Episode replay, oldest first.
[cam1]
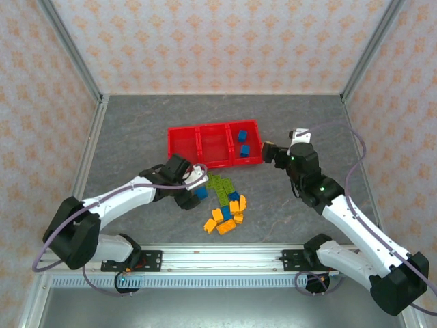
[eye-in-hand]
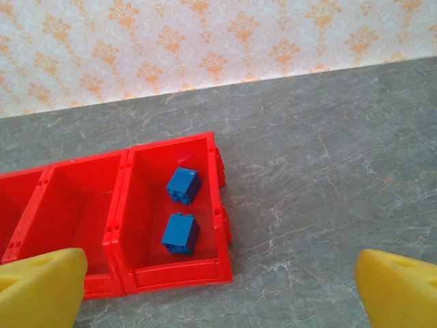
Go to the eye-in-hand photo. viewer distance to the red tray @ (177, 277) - 28.5 centimeters
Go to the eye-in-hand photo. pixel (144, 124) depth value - 52.7 centimeters
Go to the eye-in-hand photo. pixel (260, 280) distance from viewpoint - 30.2 centimeters
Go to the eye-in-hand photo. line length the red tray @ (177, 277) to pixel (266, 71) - 43.7 centimeters
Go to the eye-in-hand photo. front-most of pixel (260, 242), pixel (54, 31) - pixel (260, 242)
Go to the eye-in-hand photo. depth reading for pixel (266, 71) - 55.6 centimeters
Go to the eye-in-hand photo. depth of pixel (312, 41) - 50.4 centimeters
